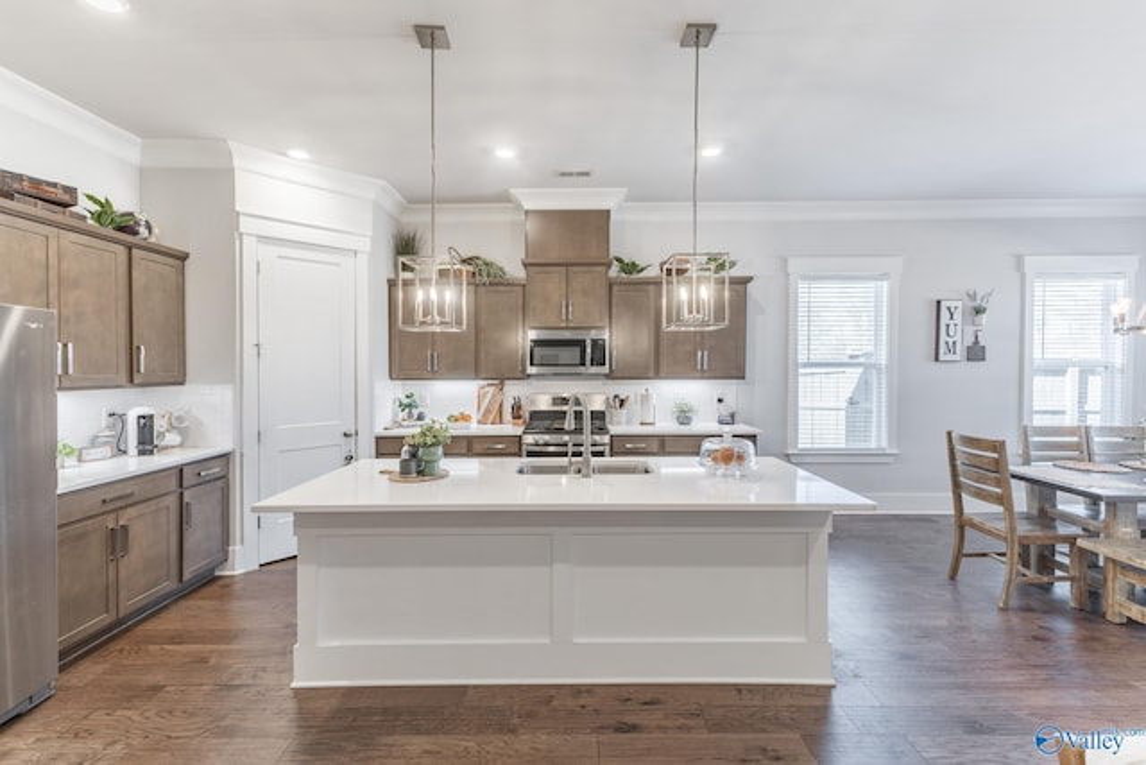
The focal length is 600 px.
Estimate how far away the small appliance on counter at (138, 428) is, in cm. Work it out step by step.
Endpoints: (140, 407), (140, 455)
Real span ≈ 30.5 cm
Apparent span = 455 − 407 = 48 px
Depth = focal length × real span / apparent span = 600 × 30.5 / 48 = 381.2 cm
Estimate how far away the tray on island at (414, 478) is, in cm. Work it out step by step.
Endpoints: (379, 474), (449, 473)
Real span ≈ 33.3 cm
Apparent span = √((449 − 379)² + (474 − 473)²) = 70 px
Depth = focal length × real span / apparent span = 600 × 33.3 / 70 = 285.4 cm
